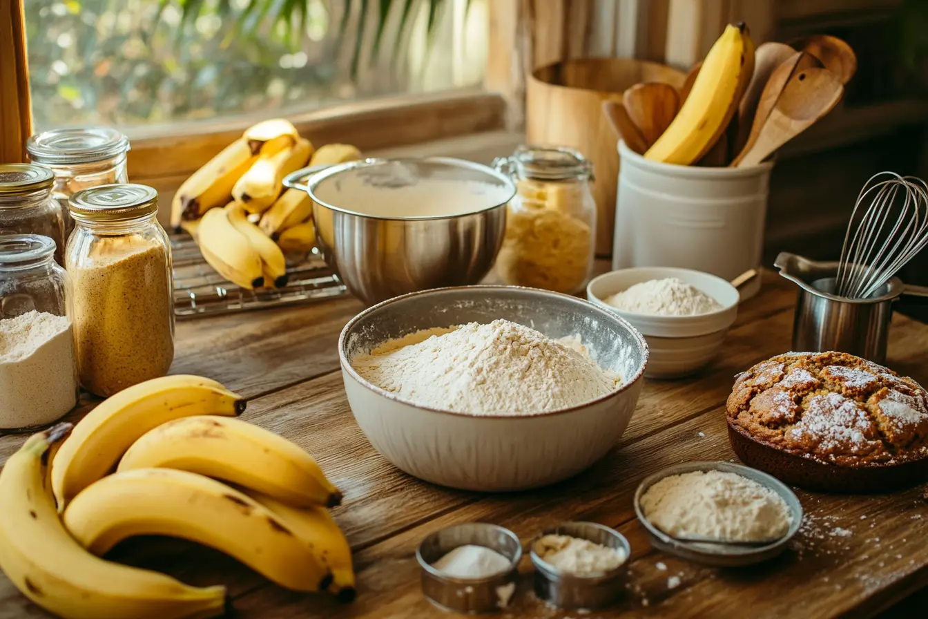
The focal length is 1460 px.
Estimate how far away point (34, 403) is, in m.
1.196
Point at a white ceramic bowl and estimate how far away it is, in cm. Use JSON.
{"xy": [495, 436], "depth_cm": 107.3}
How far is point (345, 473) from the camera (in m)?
1.165
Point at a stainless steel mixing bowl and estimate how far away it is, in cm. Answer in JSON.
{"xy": [407, 240], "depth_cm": 133.9}
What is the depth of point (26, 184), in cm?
122.1
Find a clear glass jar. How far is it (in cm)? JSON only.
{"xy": [121, 288], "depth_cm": 122.5}
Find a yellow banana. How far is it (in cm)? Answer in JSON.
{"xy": [192, 522], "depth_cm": 100.8}
